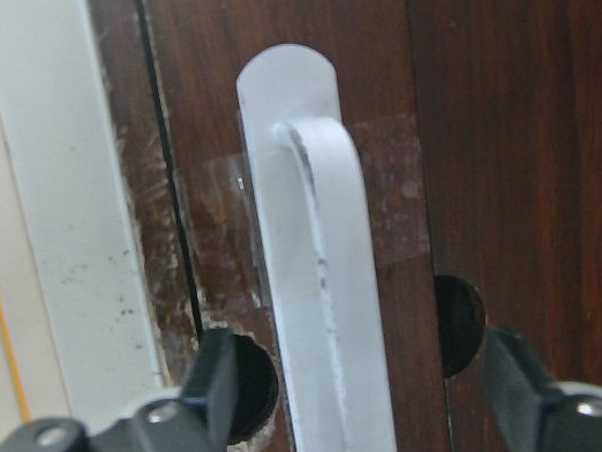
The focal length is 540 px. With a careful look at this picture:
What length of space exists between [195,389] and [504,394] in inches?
2.77

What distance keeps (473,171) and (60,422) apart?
0.143 metres

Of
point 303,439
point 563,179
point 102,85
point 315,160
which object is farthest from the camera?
point 563,179

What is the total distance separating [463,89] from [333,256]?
0.083m

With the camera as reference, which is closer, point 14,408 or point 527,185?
point 14,408

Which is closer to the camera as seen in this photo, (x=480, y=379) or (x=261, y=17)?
(x=261, y=17)

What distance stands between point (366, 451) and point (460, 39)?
5.12 inches

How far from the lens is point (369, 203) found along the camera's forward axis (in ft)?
0.570

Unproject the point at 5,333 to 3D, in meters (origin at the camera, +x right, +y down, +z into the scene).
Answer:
(-0.085, 0.031, 0.158)

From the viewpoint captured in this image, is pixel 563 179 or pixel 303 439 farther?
pixel 563 179

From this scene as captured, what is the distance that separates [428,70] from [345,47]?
0.030 meters

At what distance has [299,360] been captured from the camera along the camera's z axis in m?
0.167

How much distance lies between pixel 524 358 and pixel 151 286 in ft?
0.337

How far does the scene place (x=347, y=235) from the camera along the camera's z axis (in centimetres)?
13.4

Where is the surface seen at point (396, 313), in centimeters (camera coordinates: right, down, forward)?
(3.2, 3.0, 18.3)

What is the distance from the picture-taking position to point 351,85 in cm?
16.5

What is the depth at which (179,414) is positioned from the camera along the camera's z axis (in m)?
0.101

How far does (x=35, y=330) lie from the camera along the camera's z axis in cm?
16.0

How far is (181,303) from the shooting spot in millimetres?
164

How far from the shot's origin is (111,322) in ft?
0.539

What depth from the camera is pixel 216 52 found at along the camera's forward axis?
15.4cm

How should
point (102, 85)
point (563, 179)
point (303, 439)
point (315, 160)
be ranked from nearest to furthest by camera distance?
point (315, 160)
point (102, 85)
point (303, 439)
point (563, 179)

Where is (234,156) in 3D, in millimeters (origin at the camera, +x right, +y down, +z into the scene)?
(-19, -21, 159)
